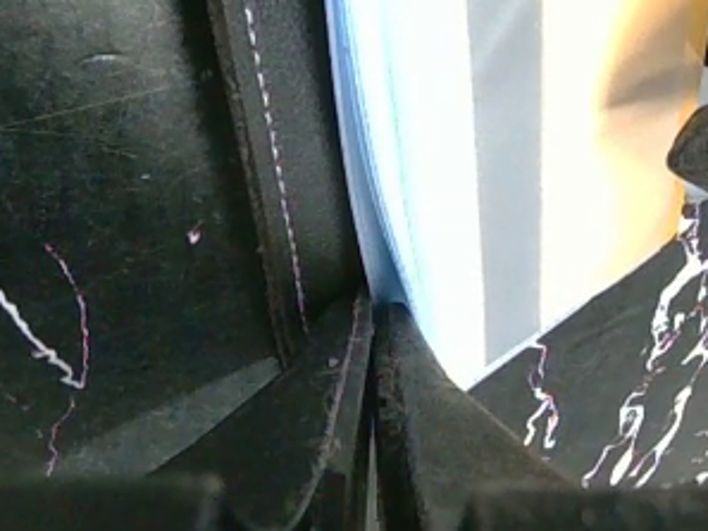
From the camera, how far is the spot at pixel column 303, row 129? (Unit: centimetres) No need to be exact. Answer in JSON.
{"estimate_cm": 12}
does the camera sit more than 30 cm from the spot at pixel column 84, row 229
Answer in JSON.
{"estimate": false}
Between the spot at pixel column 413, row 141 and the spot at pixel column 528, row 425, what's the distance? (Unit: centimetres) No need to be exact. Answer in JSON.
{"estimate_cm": 12}
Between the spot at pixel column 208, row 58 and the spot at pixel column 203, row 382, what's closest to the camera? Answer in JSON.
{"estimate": "spot at pixel column 208, row 58"}
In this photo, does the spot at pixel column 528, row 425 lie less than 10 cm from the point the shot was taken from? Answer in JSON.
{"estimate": false}
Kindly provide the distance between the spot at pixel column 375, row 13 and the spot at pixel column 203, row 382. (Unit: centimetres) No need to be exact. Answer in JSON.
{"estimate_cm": 7}
